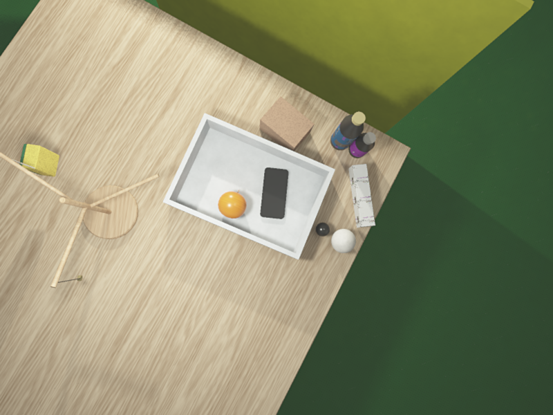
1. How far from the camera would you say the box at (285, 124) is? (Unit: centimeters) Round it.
97cm
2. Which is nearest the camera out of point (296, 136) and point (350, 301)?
Point (296, 136)
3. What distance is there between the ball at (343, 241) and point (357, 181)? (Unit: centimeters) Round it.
17cm
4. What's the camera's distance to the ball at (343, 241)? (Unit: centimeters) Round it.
95cm
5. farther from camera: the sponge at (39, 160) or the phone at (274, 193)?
The phone
